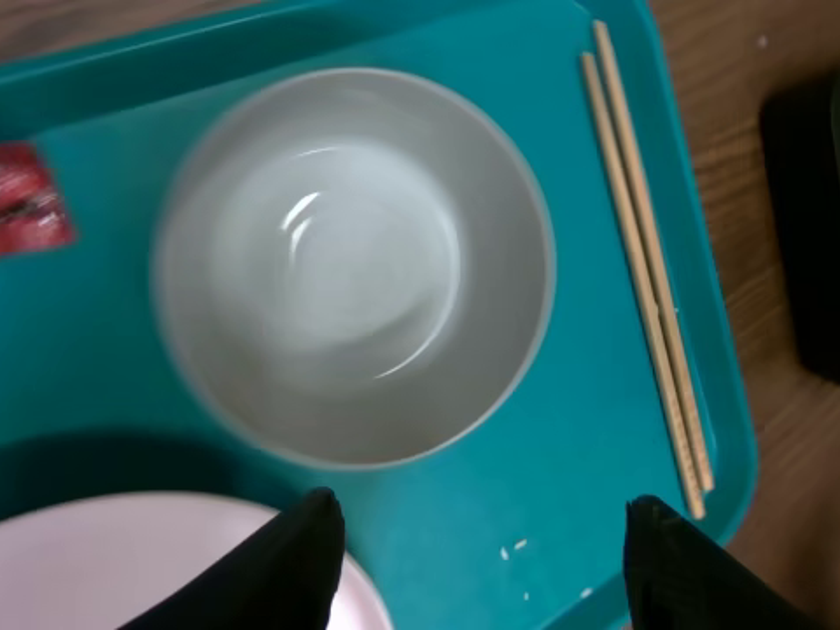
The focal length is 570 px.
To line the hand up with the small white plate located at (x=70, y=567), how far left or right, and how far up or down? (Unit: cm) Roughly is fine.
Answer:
left 13 / down 8
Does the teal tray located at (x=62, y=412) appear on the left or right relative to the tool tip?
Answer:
left
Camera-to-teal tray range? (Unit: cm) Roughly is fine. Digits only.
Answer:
18
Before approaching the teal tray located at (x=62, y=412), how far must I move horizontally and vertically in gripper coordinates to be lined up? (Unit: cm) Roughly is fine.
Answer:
left 14 / down 4
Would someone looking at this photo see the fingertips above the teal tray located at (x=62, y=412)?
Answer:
no
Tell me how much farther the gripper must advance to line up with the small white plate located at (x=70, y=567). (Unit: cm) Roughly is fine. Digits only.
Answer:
6
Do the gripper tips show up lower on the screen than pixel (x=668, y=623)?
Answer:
no
